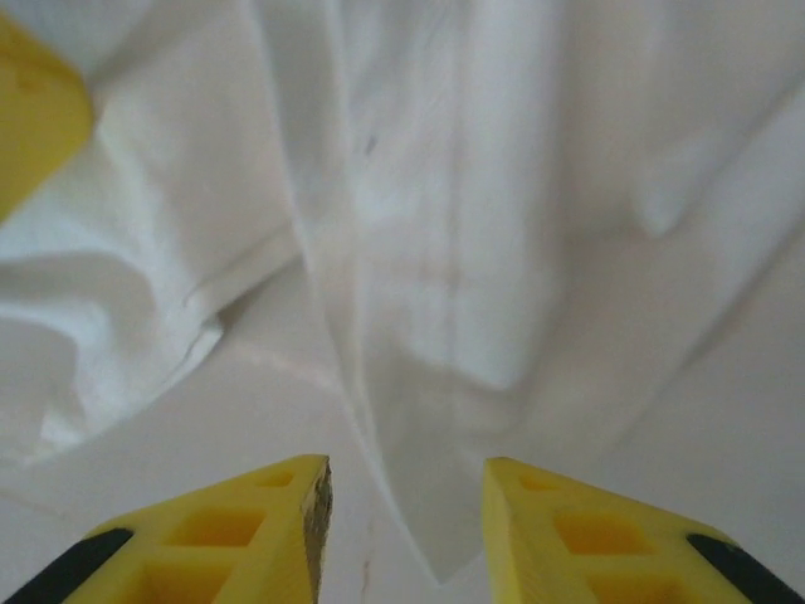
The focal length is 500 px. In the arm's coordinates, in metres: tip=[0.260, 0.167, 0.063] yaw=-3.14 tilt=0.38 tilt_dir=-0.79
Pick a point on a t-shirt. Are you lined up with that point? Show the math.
T-shirt: pixel (440, 315)
Spot straight below the gripper: (453, 388)
Error right in the image ~ -0.004 m
Error up in the image ~ 0.022 m
Image right, in the arm's axes = (cos(yaw), sin(yaw)) = (cos(-3.14), sin(-3.14)) = (-1.000, -0.002)
Image up, in the arm's axes = (-sin(yaw), cos(yaw)) = (0.002, -1.000)
Move = error right * image right + error up * image up = -0.004 * (-1.000, -0.002) + 0.022 * (0.002, -1.000) = (0.004, -0.022) m
Goal = tip + move = (0.260, 0.167) + (0.004, -0.022) = (0.264, 0.145) m
Length of the move = sqrt(0.004**2 + (-0.022)**2) = 0.022 m
Lined up (within 0.02 m)? 0.022 >= 0.02, so no
